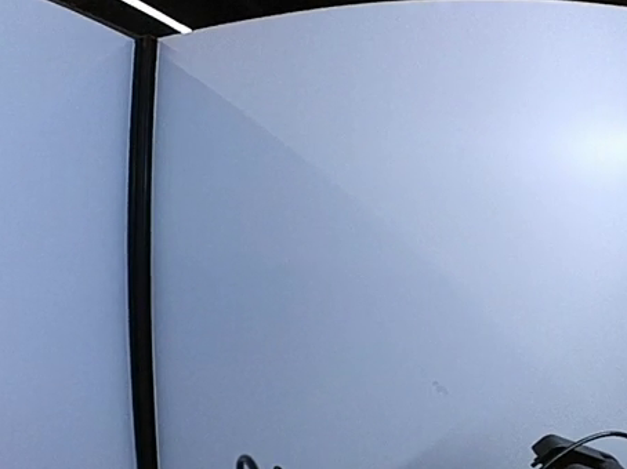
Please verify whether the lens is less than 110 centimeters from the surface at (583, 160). Yes.
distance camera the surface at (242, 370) 73.0 centimeters.
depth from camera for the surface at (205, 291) 74.7 centimeters.
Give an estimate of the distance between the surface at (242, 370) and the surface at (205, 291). 14.1 centimeters.
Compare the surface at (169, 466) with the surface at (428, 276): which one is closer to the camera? The surface at (428, 276).
